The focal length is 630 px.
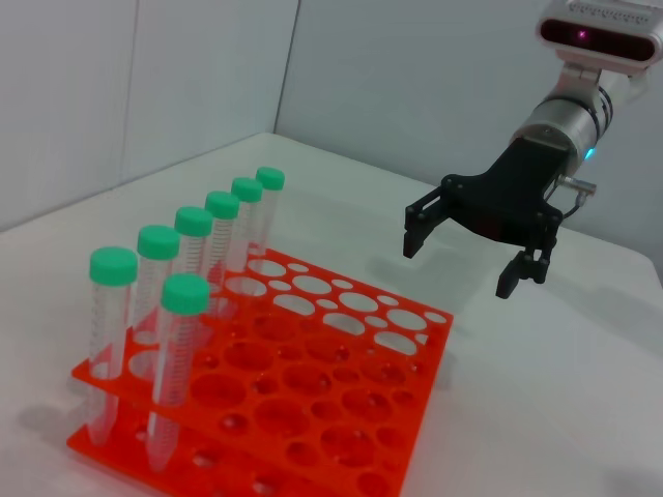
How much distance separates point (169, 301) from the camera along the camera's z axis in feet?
0.910

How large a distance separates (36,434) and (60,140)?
0.939 feet

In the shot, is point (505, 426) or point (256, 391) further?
point (505, 426)

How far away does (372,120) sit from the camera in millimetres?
920

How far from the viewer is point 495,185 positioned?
0.458 metres

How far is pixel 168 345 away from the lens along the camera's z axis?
29.2 centimetres

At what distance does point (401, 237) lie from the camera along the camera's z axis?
717mm

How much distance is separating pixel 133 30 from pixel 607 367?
0.519 meters

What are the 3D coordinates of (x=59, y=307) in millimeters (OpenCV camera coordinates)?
(-185, 39, 444)

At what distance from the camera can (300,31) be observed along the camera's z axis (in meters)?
0.907

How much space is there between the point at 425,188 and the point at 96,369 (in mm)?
667

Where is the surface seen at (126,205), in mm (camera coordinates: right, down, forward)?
(-191, -44, 614)

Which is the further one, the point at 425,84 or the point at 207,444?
the point at 425,84

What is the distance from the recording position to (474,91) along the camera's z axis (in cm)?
86.0

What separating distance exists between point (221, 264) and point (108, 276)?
123 millimetres

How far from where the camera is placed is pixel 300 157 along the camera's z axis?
893 millimetres

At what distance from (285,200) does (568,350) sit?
34.2 cm

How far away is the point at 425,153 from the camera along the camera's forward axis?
2.993 feet

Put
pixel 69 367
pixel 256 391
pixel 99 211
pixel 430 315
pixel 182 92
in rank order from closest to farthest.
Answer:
pixel 256 391
pixel 69 367
pixel 430 315
pixel 99 211
pixel 182 92

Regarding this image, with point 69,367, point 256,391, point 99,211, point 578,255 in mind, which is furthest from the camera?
point 578,255

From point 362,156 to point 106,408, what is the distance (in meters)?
0.684

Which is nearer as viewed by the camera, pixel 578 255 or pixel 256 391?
pixel 256 391

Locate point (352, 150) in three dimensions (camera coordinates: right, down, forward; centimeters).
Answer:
(4.2, -15.1, 94.6)
